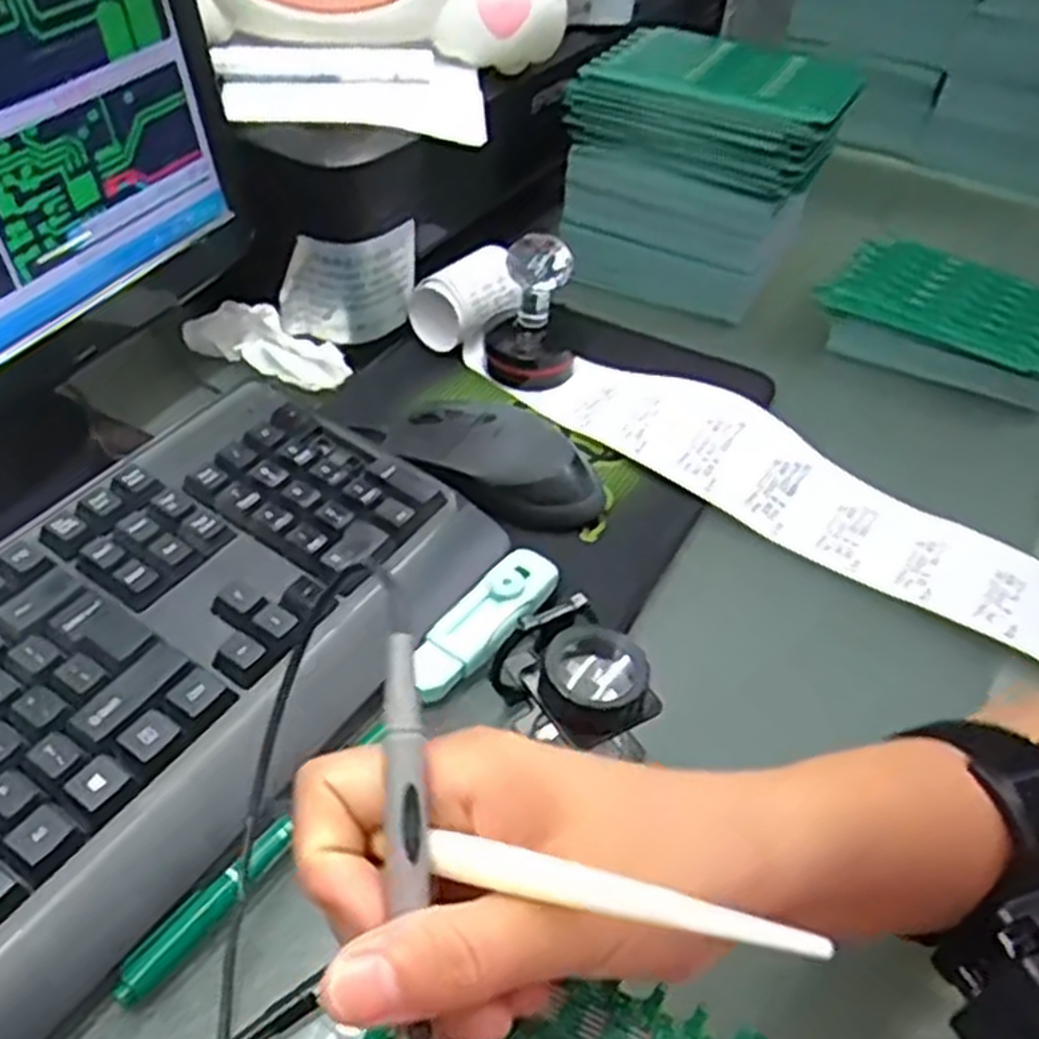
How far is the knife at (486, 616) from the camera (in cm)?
40.6
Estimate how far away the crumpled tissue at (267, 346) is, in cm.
53.3
